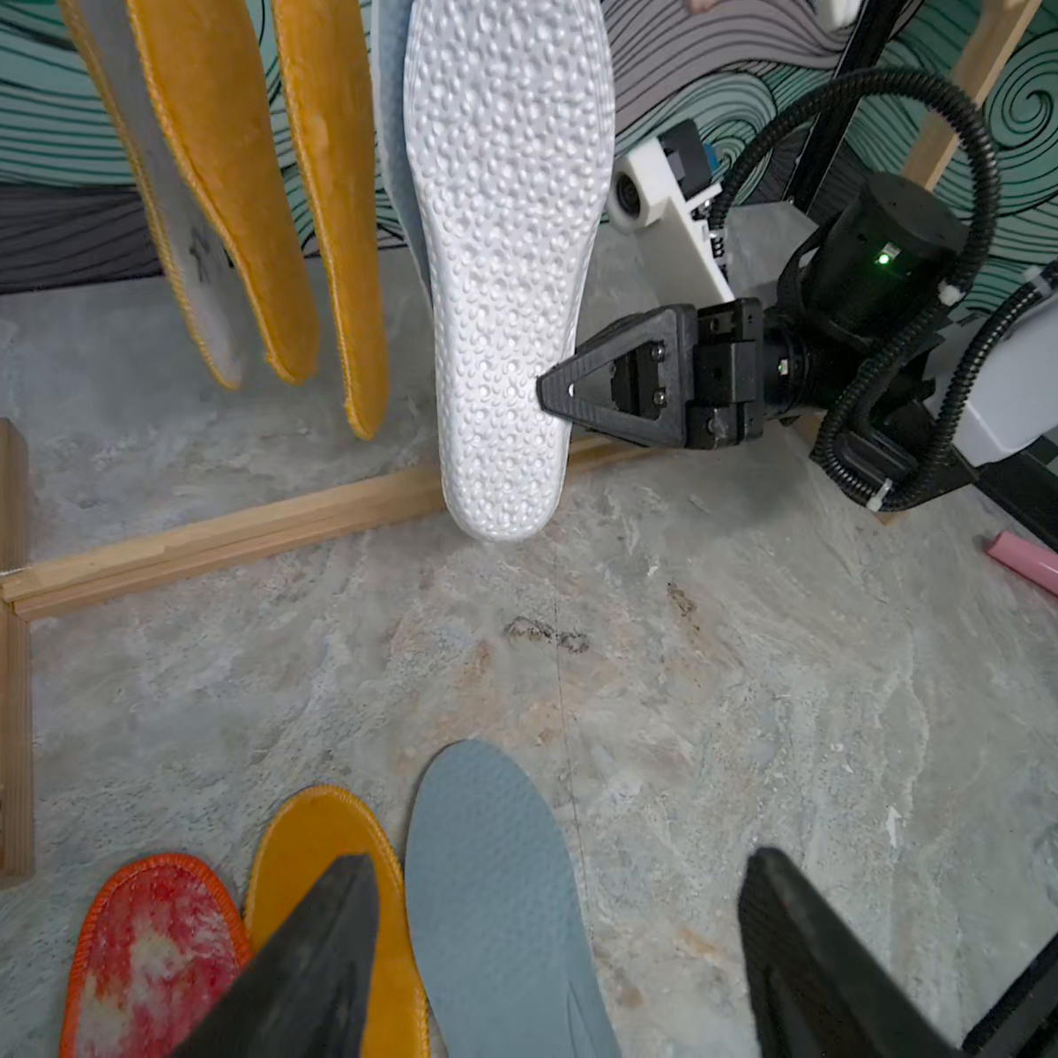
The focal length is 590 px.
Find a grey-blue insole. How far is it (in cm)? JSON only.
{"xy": [492, 890], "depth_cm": 29.6}
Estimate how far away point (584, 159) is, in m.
0.218
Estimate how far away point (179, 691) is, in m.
0.324
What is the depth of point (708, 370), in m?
0.296
